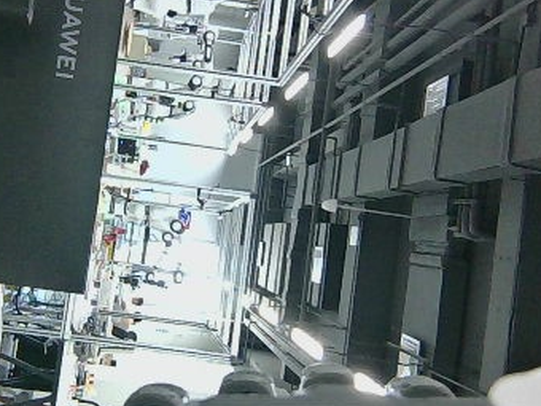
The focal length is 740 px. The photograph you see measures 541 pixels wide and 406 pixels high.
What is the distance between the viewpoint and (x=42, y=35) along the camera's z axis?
2.327ft

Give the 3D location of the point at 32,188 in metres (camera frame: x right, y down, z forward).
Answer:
(-0.235, -0.014, 0.710)

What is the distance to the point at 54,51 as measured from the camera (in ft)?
2.33

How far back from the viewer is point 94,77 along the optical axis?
2.349ft

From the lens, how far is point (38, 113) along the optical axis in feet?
2.33

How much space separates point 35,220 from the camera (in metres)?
0.71

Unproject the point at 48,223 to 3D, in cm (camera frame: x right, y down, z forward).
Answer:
(-22.0, 2.1, 71.3)

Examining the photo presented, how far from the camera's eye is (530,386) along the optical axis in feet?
0.31

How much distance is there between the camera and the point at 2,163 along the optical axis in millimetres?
706

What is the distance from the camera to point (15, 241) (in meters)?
0.71

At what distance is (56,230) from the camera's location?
0.71 meters

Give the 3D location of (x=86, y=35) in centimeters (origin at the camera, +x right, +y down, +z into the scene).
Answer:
(-18.1, -16.5, 71.4)
